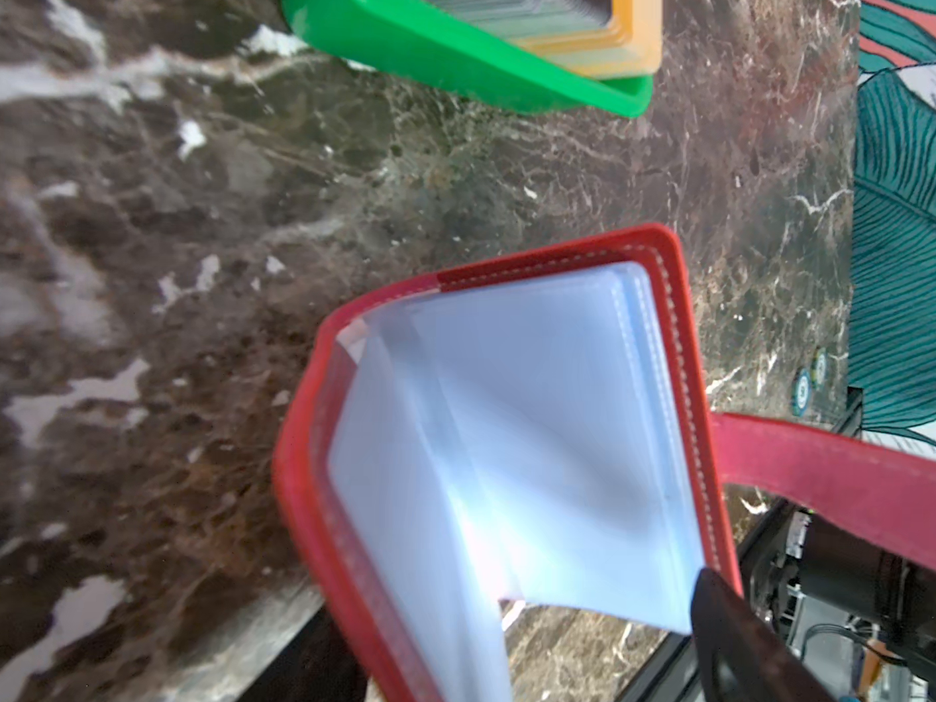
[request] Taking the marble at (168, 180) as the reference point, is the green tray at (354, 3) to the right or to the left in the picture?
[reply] right
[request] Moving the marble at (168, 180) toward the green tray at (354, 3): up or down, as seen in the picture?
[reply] up
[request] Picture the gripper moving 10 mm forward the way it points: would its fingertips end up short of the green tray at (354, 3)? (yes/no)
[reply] Yes.
